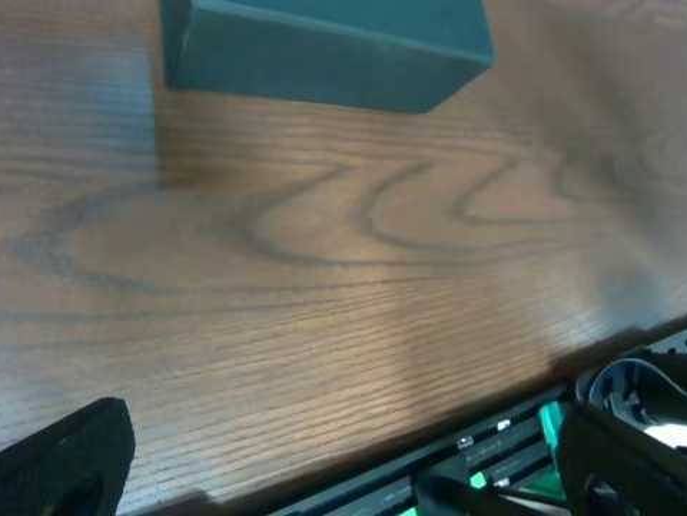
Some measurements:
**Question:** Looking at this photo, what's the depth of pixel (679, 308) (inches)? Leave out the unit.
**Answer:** 20.9

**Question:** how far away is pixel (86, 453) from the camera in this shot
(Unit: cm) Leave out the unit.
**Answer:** 8.0

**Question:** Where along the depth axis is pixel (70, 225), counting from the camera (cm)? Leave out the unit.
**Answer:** 25.8

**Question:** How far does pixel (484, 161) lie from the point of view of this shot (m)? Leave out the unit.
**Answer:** 0.422

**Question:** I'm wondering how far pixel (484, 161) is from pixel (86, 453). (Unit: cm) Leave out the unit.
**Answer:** 40.1

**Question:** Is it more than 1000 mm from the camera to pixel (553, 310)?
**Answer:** No

